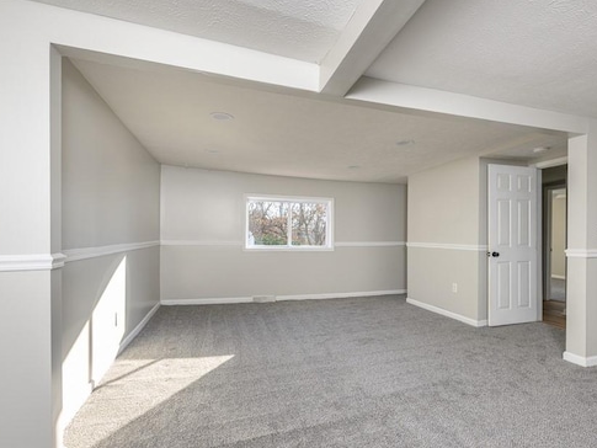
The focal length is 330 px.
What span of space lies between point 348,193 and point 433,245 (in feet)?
6.24

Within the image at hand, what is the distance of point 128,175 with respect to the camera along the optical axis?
3440 mm

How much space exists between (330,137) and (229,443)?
8.88 feet

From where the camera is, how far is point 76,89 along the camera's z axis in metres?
2.24

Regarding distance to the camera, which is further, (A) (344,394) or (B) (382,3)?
(A) (344,394)

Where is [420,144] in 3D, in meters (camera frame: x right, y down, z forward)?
(1.36, -0.88, 3.51)

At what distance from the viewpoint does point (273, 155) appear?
13.9ft

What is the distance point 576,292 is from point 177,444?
3271 mm

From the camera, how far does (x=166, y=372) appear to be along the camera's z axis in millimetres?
2731

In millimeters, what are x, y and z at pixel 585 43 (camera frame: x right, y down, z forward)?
(1497, -941, 1571)

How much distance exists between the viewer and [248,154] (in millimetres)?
4238

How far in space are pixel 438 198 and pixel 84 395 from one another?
4.49 metres

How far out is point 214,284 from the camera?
17.7 feet

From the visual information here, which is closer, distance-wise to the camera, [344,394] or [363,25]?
[363,25]

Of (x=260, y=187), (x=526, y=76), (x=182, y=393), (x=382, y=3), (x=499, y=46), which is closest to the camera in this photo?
(x=382, y=3)

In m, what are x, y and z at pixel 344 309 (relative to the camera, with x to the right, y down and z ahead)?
(0.71, 1.30, 4.82)

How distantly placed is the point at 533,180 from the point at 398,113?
273cm

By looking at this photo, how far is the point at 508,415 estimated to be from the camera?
1829 millimetres

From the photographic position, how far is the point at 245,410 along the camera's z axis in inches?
82.2

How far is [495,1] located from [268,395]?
8.39ft

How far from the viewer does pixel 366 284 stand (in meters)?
5.98

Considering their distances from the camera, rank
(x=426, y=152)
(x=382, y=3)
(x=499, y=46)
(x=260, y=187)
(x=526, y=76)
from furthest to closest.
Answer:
(x=260, y=187)
(x=426, y=152)
(x=526, y=76)
(x=499, y=46)
(x=382, y=3)

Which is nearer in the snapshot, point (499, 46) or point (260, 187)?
point (499, 46)
